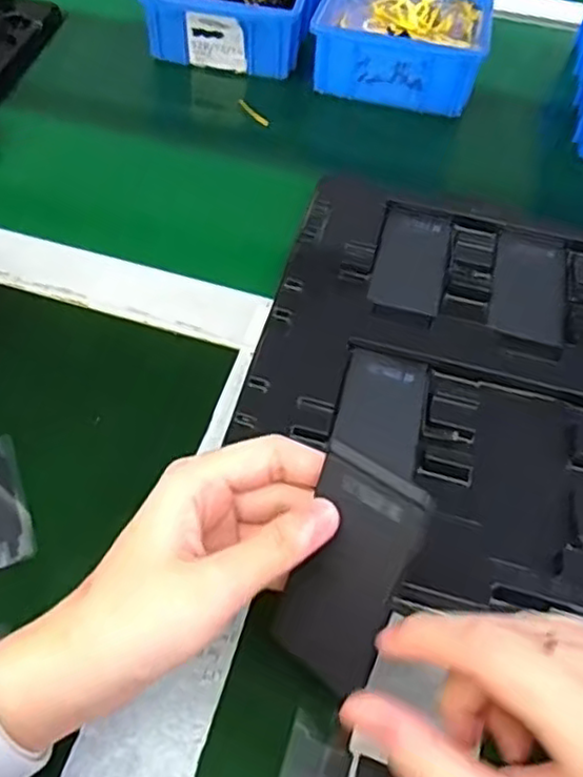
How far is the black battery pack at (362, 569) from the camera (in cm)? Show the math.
Endpoints: (384, 468), (316, 677)
Real span: about 8.1 cm
Apparent span = sqrt((384 - 316)^2 + (677 - 468)^2) = 220 px
Focal length: about 690 px
Depth = focal length * real span / apparent span = 690 * 8.1 / 220 = 25.4 cm
